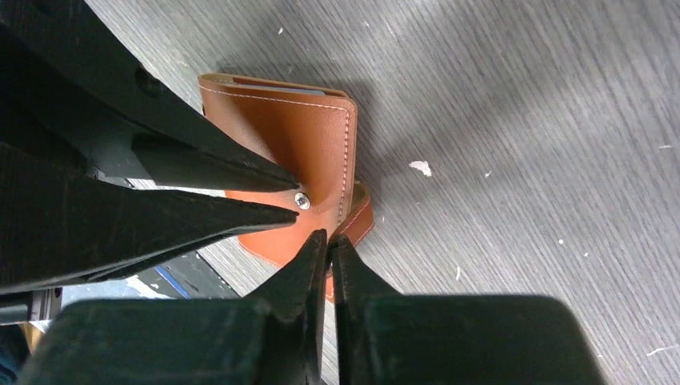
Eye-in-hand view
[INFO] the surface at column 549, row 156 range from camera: 130 millimetres
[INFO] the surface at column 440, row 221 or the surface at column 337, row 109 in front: The surface at column 337, row 109
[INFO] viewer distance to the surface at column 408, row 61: 130 millimetres
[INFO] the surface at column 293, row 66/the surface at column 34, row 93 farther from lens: The surface at column 293, row 66
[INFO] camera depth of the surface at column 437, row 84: 131 millimetres
